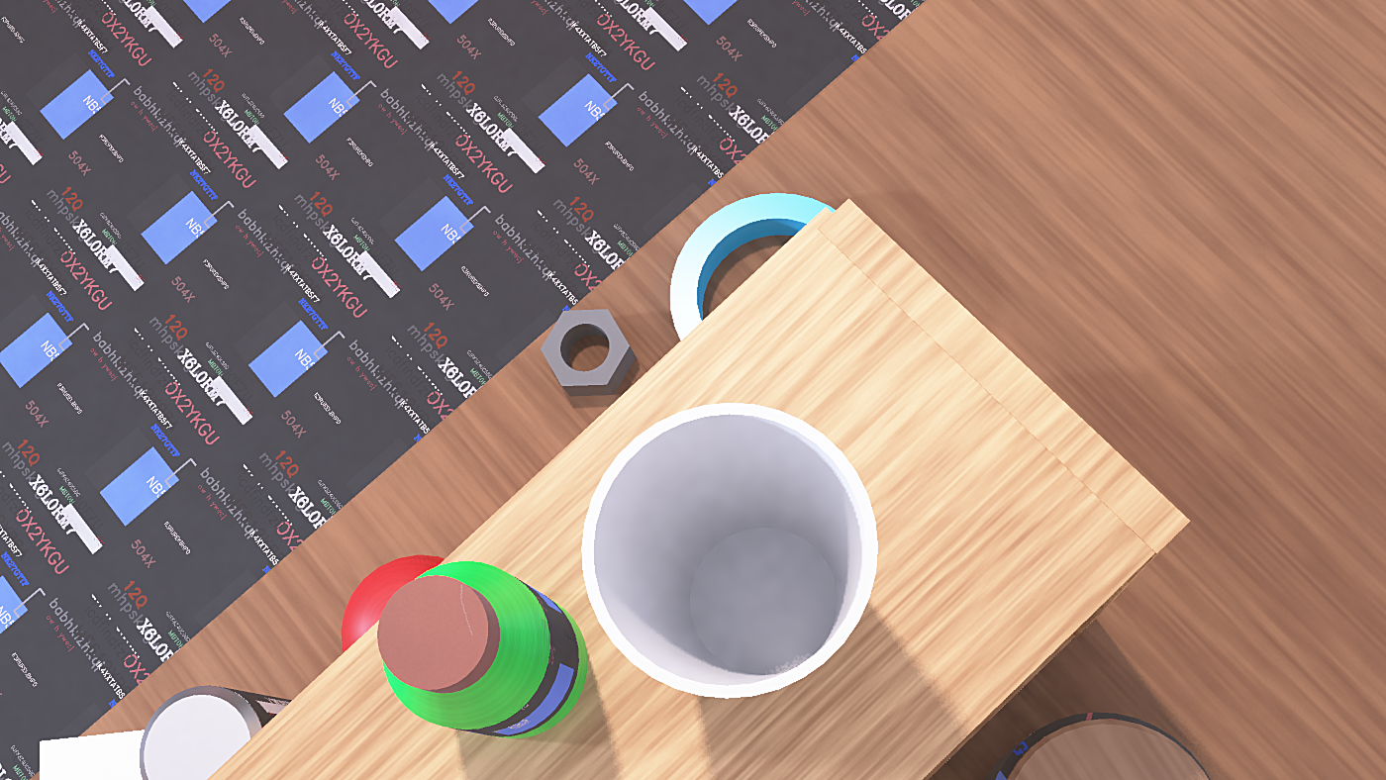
(1) i need the depth for the point at (28, 272)
Solution: 76.1 inches
(2) What depth would a depth sensor at the camera report for the cup at (730, 550)?
Solution: 20.3 inches
(3) the camera and the nut at (570, 336) more than 50 inches apart?
Solution: no
(4) How far is the bottle at (481, 651) from me, looking through this camera?
Solution: 16.7 inches
(5) As seen in the photo, which lies farther from the camera: the point at (272, 757) or the point at (609, 265)?
Solution: the point at (609, 265)
